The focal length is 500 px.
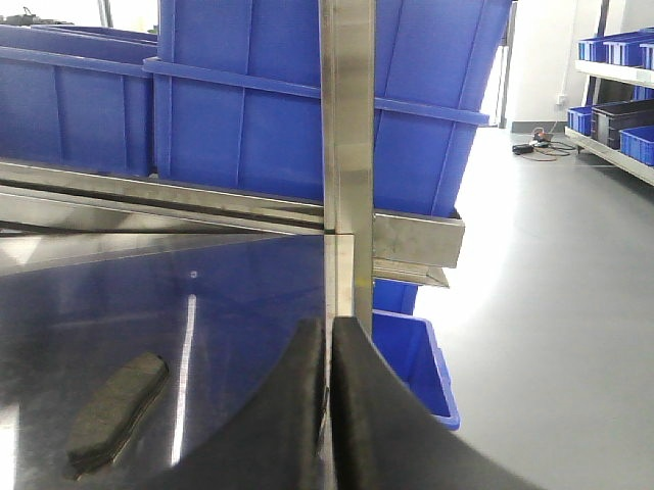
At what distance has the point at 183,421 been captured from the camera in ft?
1.123

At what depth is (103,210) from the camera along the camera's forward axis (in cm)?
66.8

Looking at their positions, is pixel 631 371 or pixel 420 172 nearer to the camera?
pixel 420 172

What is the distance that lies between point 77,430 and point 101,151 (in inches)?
21.64

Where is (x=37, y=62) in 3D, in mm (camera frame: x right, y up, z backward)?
(-409, 237, -720)

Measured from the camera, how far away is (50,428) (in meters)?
0.337

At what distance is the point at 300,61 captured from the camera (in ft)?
2.194

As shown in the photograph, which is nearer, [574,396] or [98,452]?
[98,452]

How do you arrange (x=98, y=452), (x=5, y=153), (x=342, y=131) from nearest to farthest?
(x=98, y=452) < (x=342, y=131) < (x=5, y=153)

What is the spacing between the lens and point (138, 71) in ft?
2.327

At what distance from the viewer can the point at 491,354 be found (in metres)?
1.761

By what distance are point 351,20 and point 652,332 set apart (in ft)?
6.072

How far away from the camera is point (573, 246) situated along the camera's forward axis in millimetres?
2560

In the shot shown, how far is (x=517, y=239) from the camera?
2665mm

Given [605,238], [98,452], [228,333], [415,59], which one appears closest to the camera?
[98,452]

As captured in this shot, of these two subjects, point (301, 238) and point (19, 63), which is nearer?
point (301, 238)

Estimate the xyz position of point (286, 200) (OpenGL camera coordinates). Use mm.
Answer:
(-55, 40, -696)

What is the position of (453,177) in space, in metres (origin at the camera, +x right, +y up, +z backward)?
(0.178, 0.073, -0.708)

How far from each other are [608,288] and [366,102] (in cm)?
199.8

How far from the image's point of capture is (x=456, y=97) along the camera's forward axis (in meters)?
0.669

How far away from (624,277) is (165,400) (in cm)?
236.7

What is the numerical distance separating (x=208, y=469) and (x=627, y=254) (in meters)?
2.806

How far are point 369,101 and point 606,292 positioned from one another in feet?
6.416
